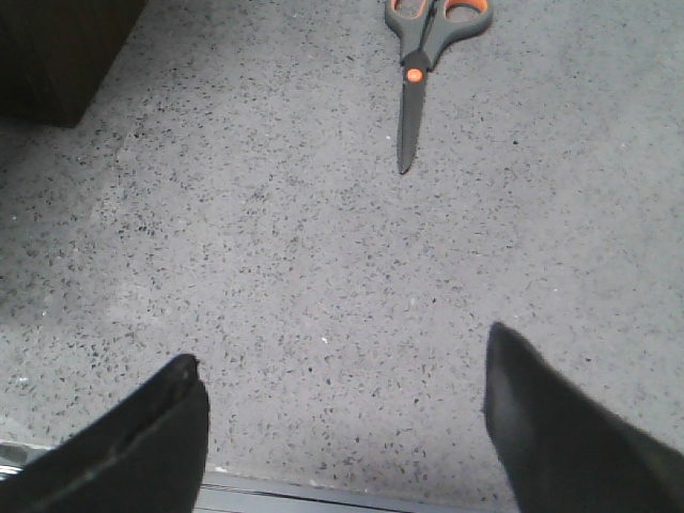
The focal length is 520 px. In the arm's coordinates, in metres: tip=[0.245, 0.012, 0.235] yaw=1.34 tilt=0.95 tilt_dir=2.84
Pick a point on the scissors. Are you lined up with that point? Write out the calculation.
Scissors: at (425, 32)
Going straight down, the gripper lands at: (327, 488)
Offset right in the picture ≈ 0.070 m
Offset up in the picture ≈ 0.296 m
Picture right, in the arm's axes = (cos(yaw), sin(yaw)) = (cos(1.34), sin(1.34)) = (0.229, 0.973)
Picture up, in the arm's axes = (-sin(yaw), cos(yaw)) = (-0.973, 0.229)
Move = offset right · picture right + offset up · picture up = 0.070 · (0.229, 0.973) + 0.296 · (-0.973, 0.229) = (-0.272, 0.136) m
Goal = tip + move = (0.245, 0.012) + (-0.272, 0.136) = (-0.027, 0.148) m
Length of the move = √((-0.272)² + 0.136²) = 0.304 m
Lined up (within 0.02 m)? 0.304 ≥ 0.02, so no
